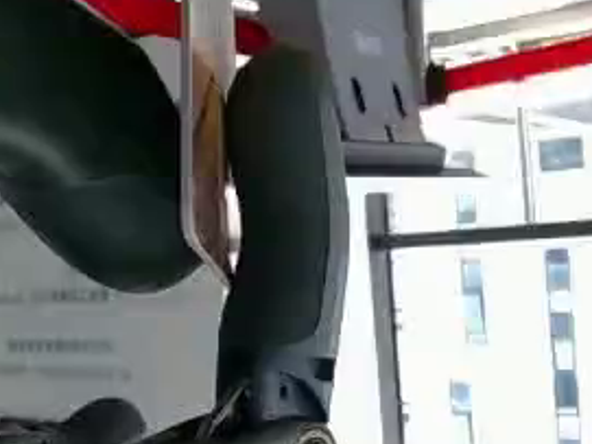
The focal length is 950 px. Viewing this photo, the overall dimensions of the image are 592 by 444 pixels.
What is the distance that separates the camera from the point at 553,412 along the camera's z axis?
11.304ft

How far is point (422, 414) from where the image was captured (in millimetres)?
3726

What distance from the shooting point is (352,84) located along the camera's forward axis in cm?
121.2

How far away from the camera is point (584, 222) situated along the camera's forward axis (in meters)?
3.381

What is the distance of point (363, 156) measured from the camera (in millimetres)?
1188

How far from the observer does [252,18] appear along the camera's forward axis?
1240 mm

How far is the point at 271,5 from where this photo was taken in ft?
4.008

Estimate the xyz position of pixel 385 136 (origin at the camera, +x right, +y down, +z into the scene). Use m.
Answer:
(0.114, -0.110, 1.244)

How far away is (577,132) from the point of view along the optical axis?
341.5 centimetres

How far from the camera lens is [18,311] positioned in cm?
341.6
